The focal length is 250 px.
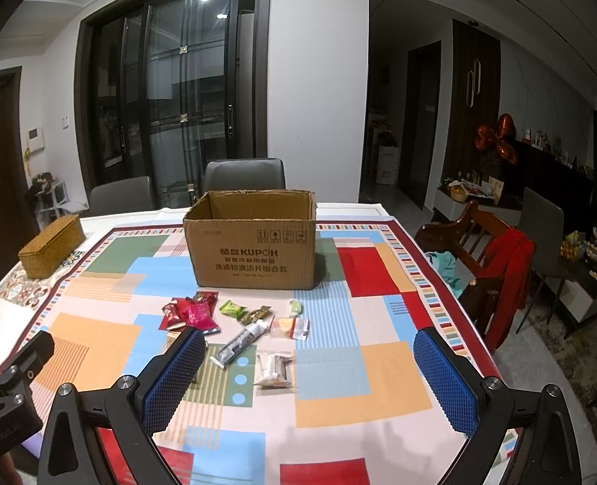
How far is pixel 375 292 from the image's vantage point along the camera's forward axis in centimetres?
47.0

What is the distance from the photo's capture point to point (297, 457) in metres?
0.21

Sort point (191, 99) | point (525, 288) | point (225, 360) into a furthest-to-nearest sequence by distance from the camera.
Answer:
point (191, 99)
point (525, 288)
point (225, 360)

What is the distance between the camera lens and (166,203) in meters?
1.78

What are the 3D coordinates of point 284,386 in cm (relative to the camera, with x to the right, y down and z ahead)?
(-2.0, 19.2, 30.2)

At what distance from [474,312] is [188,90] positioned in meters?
1.90

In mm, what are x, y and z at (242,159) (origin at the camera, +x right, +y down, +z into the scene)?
(-257, -376, 1102)

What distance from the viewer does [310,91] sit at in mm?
1311

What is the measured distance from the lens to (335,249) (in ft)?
2.01

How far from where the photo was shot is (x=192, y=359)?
0.09 metres

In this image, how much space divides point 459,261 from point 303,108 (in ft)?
3.86

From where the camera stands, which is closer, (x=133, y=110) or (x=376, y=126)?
(x=133, y=110)

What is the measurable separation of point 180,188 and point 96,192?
0.84 m

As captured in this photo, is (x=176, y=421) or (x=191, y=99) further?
(x=191, y=99)

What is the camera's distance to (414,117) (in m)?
2.90

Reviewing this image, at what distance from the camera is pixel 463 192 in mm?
1976

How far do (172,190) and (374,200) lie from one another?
228.3 centimetres

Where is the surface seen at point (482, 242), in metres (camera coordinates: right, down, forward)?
(1.832, -0.022, 2.072)

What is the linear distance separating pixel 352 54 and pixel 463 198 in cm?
160.3

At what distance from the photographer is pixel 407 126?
3.02m

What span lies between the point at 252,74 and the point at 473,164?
2.31 m

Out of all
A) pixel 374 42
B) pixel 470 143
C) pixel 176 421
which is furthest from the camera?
pixel 374 42

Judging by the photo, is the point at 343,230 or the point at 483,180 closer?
the point at 343,230
